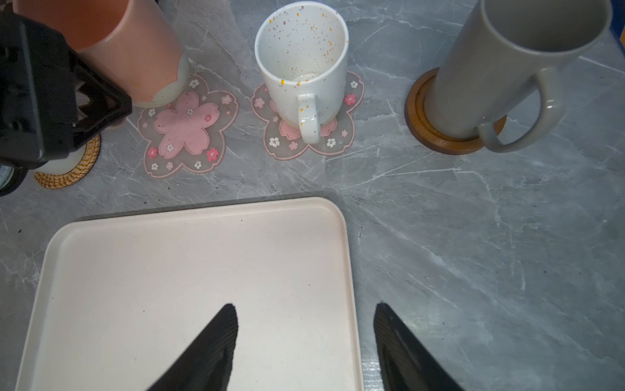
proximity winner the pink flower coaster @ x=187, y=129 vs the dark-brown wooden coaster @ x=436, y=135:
the dark-brown wooden coaster
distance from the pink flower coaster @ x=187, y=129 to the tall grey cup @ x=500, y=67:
34.8 cm
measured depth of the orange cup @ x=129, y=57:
17.1 cm
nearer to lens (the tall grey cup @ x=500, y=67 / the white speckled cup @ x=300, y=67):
the tall grey cup
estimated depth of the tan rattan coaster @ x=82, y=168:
31.6 cm
